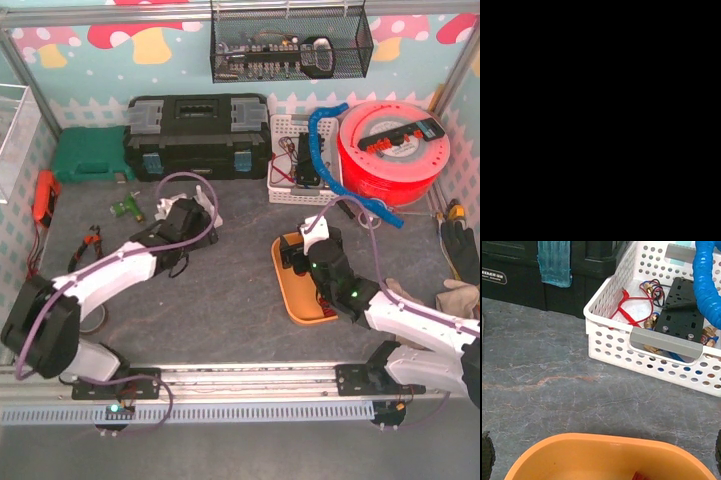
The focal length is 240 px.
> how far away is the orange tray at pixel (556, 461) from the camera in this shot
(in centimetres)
It's about 20.2 centimeters away.
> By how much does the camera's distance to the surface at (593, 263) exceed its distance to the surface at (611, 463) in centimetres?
Looks like 10.3 centimeters.
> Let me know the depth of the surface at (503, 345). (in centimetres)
It's roughly 34.2 centimeters from the lens.
